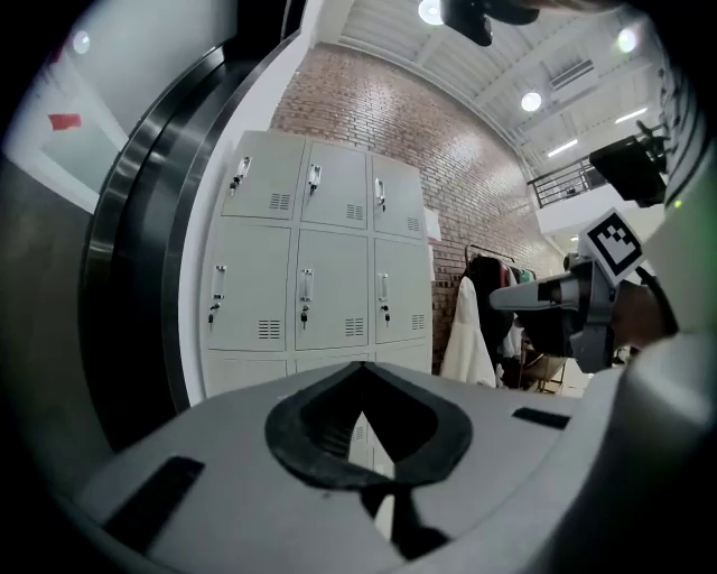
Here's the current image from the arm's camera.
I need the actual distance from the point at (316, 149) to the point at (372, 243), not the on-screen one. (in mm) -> 487
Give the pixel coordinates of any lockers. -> (326, 281)
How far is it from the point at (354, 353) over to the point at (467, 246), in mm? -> 1217
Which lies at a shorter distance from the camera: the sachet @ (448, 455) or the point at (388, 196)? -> Not in the image.
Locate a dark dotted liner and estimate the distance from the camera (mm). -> Not in frame.
